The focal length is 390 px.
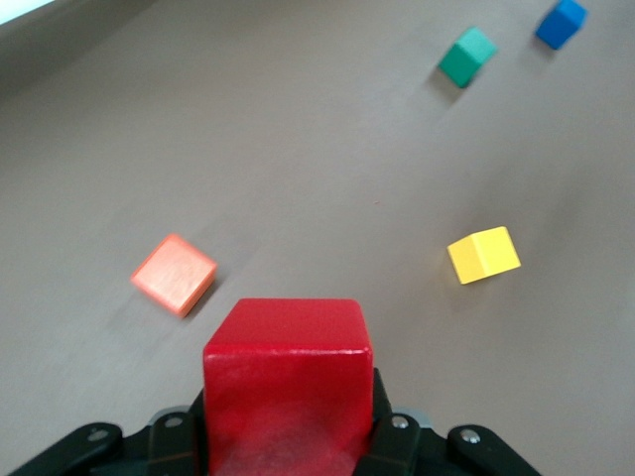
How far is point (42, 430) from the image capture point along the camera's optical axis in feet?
0.99

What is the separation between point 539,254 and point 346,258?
0.894 ft

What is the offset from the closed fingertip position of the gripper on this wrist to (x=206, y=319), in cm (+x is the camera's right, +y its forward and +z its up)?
(-9.8, 20.0, -1.1)

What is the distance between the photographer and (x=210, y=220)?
0.40 meters

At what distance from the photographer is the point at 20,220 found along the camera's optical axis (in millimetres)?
345

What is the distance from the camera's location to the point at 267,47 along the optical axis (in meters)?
0.48

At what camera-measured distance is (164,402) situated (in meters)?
0.33

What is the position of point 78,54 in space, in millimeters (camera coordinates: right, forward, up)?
(-260, 410, 203)

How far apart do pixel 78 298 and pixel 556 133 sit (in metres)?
0.67

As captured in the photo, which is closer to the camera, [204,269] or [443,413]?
[204,269]

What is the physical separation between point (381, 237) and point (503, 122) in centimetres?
28.6

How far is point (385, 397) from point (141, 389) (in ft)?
0.91

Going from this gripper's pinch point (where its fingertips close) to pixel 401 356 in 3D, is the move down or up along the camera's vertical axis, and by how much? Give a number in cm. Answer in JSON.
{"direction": "down", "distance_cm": 5.9}

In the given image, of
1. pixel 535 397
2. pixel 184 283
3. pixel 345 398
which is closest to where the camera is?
pixel 345 398

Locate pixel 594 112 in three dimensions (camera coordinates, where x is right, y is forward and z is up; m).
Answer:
(0.458, 0.636, 0.217)

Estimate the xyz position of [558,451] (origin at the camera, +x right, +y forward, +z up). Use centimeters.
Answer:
(26.5, 42.6, -23.4)

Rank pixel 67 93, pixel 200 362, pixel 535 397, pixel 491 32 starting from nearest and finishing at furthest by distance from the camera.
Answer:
pixel 200 362
pixel 67 93
pixel 535 397
pixel 491 32

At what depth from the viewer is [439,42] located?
0.57 meters

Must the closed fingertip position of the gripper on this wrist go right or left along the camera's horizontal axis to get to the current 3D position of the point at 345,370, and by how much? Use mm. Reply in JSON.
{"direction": "right", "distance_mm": 18}

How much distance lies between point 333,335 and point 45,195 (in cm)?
36.0

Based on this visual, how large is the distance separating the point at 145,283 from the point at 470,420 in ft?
1.17

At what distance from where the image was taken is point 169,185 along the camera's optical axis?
0.40 metres

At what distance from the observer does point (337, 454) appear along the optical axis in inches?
4.56

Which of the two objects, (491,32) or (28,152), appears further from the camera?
(491,32)

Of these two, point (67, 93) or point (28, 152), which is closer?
point (28, 152)

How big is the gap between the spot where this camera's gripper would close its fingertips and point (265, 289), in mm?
231

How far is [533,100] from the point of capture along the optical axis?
0.60 metres
